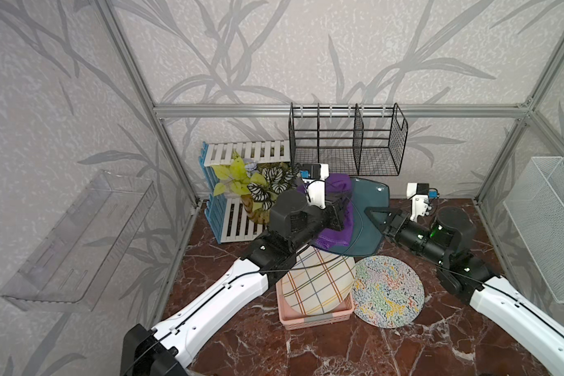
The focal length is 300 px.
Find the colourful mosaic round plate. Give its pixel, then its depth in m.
(388, 292), 0.959 m
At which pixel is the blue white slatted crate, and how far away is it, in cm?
(224, 215), 115.2 cm
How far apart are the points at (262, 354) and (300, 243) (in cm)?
43.6
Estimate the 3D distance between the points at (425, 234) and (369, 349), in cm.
41.9
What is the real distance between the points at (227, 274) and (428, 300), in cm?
67.7
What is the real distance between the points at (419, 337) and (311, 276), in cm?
36.7
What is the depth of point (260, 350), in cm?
85.3
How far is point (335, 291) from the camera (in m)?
0.90
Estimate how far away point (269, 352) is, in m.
0.85
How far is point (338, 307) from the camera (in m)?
0.86
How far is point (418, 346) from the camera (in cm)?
86.4
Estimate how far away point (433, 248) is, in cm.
59.9
